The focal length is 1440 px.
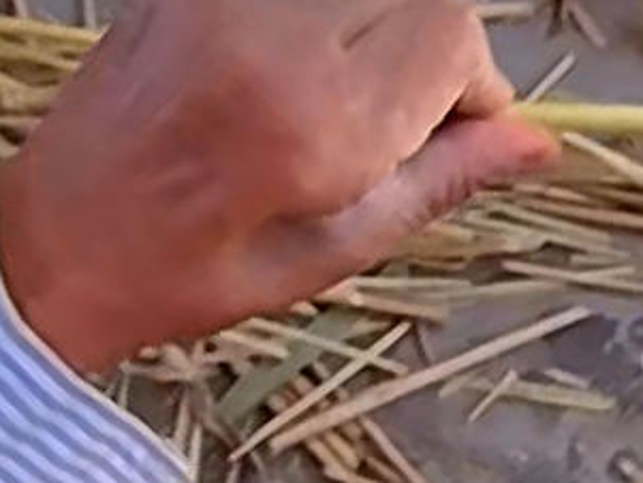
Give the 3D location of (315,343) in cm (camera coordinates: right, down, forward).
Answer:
(-0.4, 6.5, 93.0)

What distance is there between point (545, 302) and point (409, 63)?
0.62 meters

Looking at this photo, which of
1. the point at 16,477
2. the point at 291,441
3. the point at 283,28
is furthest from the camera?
the point at 291,441

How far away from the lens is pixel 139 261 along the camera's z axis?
0.34 metres

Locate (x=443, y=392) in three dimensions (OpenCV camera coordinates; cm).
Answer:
(7.8, 9.6, 92.3)

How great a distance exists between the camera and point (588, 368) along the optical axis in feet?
3.00

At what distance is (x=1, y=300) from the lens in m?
0.34

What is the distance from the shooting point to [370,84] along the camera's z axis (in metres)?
0.32

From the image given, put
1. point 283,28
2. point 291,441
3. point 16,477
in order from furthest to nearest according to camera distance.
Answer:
point 291,441 → point 16,477 → point 283,28

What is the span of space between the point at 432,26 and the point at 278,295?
7.4cm

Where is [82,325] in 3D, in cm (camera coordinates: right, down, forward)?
(-5.5, 2.0, 34.2)

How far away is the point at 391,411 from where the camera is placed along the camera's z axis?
925 millimetres

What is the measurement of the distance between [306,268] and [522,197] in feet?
1.96

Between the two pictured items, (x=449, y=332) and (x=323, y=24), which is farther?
(x=449, y=332)

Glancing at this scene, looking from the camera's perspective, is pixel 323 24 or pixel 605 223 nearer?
pixel 323 24

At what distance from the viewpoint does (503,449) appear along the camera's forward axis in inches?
35.70

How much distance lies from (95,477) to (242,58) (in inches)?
5.21

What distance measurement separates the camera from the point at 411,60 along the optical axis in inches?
12.82

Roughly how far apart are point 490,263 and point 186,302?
0.61 m

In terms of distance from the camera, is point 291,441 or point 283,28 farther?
point 291,441

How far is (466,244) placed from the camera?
3.064 feet

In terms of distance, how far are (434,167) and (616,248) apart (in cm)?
59.8

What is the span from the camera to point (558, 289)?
3.060 ft
